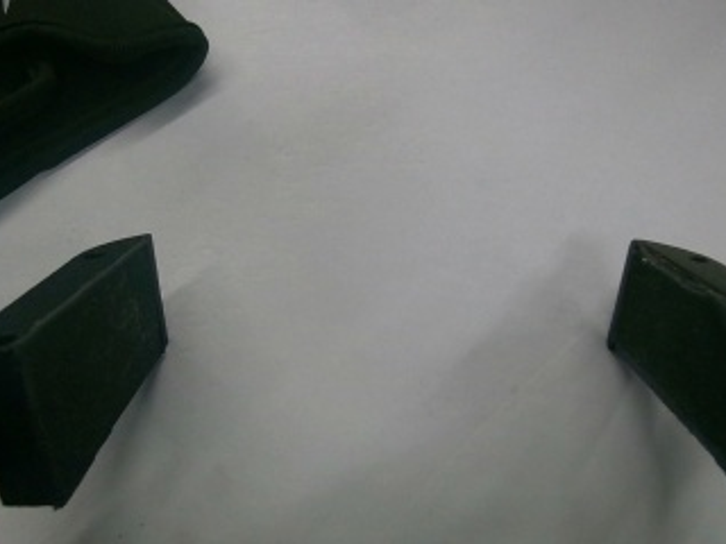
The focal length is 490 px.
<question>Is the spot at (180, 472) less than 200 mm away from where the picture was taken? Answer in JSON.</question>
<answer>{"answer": true}</answer>
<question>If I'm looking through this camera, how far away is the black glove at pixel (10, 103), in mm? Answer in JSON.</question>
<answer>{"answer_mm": 103}</answer>
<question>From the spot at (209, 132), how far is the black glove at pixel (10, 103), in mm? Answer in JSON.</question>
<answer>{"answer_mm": 41}</answer>
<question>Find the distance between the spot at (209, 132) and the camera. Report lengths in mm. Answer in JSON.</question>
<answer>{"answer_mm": 121}</answer>
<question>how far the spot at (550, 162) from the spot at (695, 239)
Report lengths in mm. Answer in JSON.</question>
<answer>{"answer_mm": 37}</answer>
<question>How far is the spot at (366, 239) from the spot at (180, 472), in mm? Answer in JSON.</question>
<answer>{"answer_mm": 60}</answer>
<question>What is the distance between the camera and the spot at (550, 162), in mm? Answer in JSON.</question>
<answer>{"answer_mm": 122}</answer>
